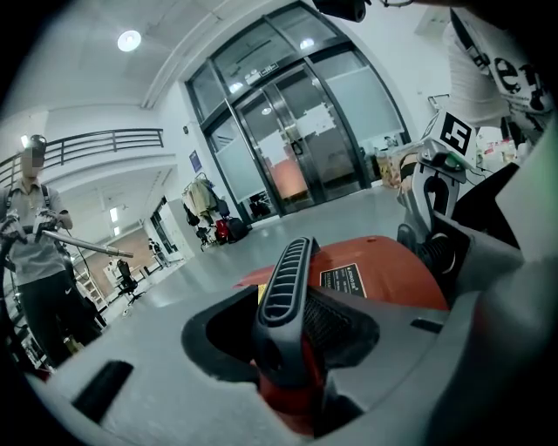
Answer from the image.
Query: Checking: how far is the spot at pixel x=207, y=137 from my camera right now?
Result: The camera is separated from the spot at pixel x=207, y=137 by 260.0 cm.
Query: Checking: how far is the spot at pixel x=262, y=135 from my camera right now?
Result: The camera is separated from the spot at pixel x=262, y=135 by 220.6 cm.
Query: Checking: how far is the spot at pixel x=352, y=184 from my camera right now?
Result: The camera is separated from the spot at pixel x=352, y=184 by 202.9 cm.
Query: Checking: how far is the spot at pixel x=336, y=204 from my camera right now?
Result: The camera is separated from the spot at pixel x=336, y=204 by 196.0 cm.
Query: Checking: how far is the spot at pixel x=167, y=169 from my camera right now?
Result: The camera is separated from the spot at pixel x=167, y=169 by 281.7 cm.
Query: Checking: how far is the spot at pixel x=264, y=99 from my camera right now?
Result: The camera is separated from the spot at pixel x=264, y=99 by 190.0 cm.
